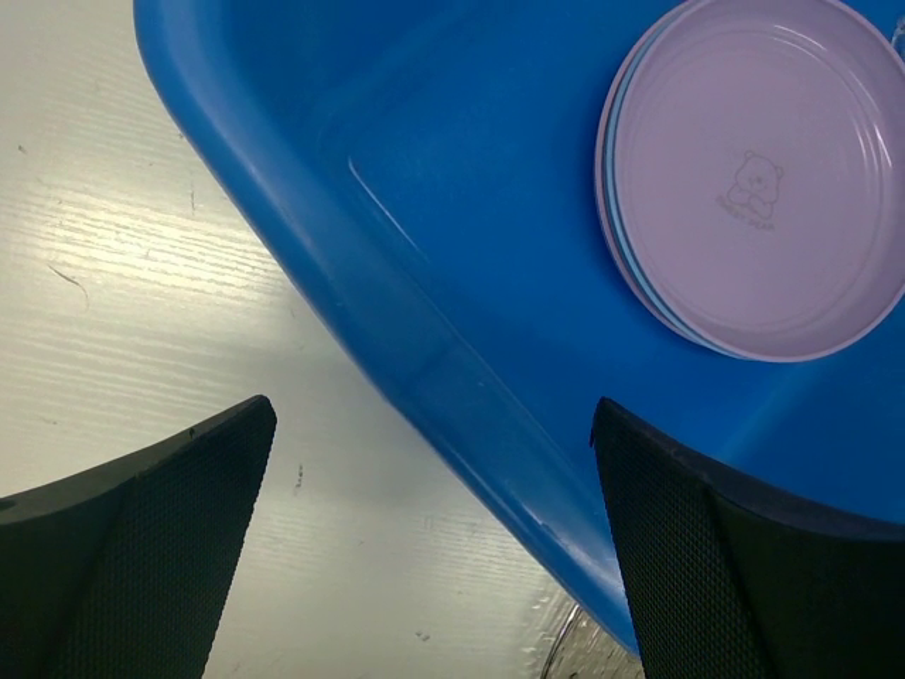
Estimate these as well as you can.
From the fingertips, the distance to the plastic bin near (426, 326) comes to 2.2 cm.
The horizontal offset in the image from the tool tip to the lavender plate near (764, 170) is 18.3 cm right.
Moving straight along its axis, the tool tip reaches the level of the lavender plate near (764, 170) after 19.7 cm.
